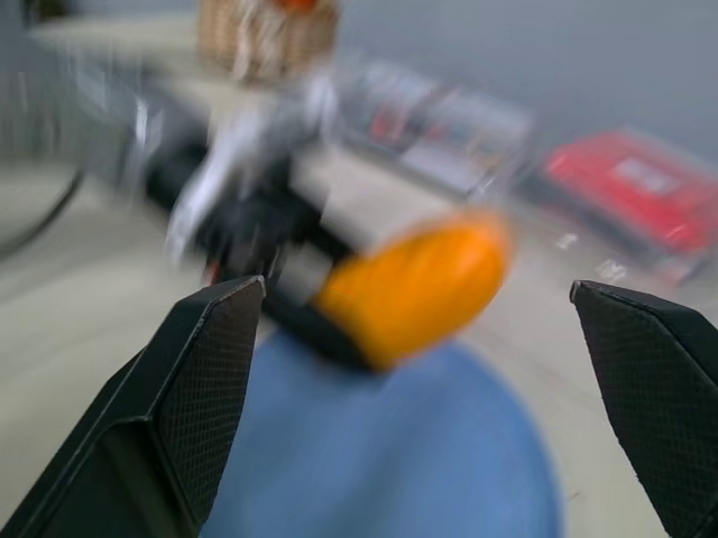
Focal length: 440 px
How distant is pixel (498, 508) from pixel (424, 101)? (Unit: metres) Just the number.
0.471
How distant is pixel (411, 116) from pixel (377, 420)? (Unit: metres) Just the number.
0.399
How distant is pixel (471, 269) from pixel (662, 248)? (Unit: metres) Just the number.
0.354
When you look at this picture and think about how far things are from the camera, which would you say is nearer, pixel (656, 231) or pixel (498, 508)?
pixel (498, 508)
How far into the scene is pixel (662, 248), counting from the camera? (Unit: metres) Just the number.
0.425
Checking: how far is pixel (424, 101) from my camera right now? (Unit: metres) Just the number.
0.560
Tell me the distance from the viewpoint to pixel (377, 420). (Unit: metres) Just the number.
0.266
